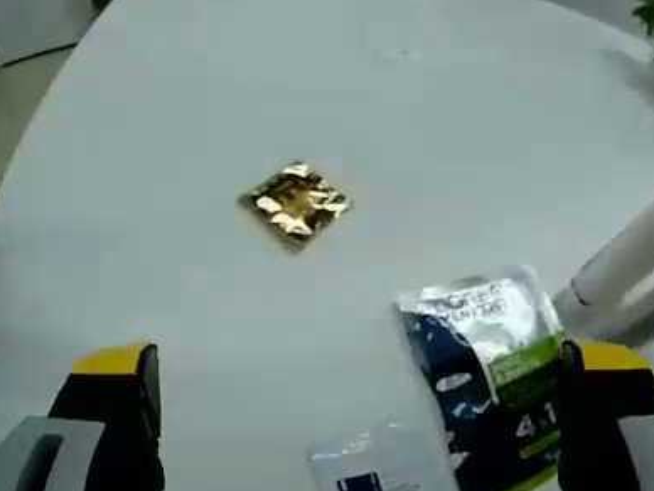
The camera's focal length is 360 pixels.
Is the gap between the camera and the surface at (567, 120) smaller than 24 cm? Return JSON.

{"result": false}

For this photo, is the surface at (317, 7) or the surface at (324, 242) closer to the camera? Return JSON.

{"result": "surface at (324, 242)"}

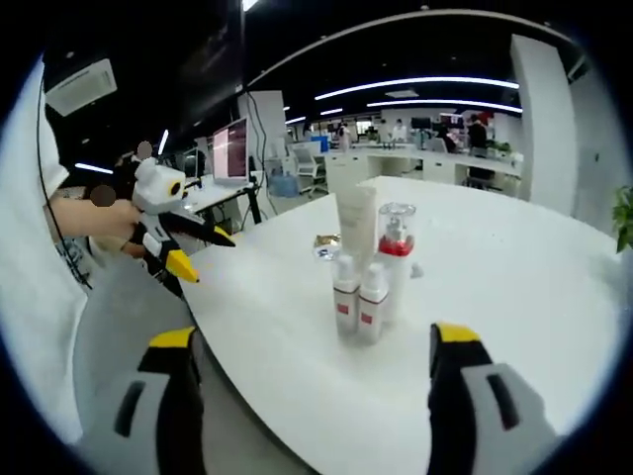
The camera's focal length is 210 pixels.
Is the gap between the camera and the surface at (394, 336) smaller than 47 cm? Return JSON.

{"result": true}

For this photo, is the surface at (198, 164) or the surface at (183, 222) closer to the camera? Return JSON.

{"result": "surface at (183, 222)"}

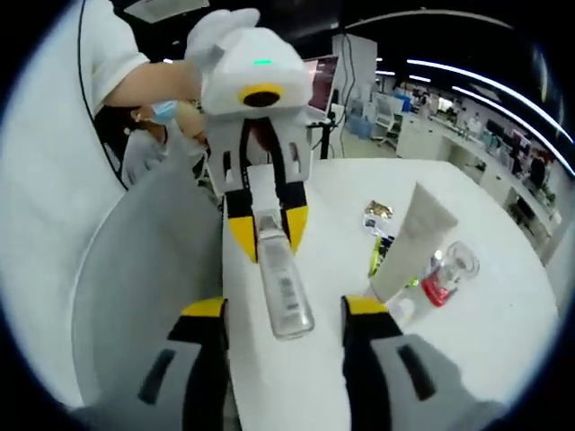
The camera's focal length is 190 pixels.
Is the gap between the camera and the surface at (267, 243) smaller than 6 cm? Return JSON.

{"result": false}

For this photo, is the surface at (291, 337) or the surface at (367, 153) closer to the camera? Return JSON.

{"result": "surface at (291, 337)"}

